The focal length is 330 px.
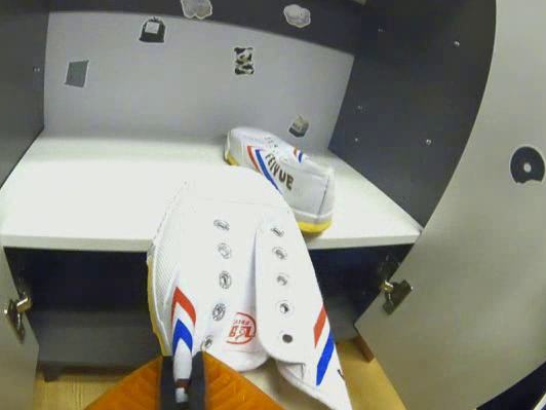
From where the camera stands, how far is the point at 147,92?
0.439m

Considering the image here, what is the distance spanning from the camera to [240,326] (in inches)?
6.15

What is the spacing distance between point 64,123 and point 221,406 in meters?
0.488

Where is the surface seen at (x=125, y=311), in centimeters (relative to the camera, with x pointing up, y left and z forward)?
(-17.1, 19.6, 39.7)

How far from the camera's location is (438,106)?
0.406m

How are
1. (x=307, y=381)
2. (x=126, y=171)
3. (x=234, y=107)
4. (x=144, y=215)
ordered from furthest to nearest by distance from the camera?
(x=234, y=107) > (x=126, y=171) > (x=144, y=215) > (x=307, y=381)

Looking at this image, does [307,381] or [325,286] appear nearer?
[307,381]

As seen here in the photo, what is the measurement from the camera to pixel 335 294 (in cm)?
55.9

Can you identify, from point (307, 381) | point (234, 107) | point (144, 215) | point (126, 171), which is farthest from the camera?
point (234, 107)

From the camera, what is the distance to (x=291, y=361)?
14.1cm

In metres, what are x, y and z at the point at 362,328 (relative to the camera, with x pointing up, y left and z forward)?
(-0.225, -0.161, 0.499)

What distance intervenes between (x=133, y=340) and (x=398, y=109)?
1.771 feet

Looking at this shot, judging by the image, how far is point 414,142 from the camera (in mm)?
456

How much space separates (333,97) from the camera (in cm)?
57.9

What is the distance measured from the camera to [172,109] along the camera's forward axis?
474 millimetres

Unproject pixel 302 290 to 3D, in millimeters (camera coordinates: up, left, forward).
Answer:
(-51, -17, 172)

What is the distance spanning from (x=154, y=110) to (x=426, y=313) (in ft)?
1.702

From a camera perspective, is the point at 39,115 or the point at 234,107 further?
the point at 234,107

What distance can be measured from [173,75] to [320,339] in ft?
1.459

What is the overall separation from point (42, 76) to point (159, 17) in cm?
19.4

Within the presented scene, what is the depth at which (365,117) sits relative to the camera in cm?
54.6

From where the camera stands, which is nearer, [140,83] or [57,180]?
[57,180]

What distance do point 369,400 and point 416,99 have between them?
0.581 m
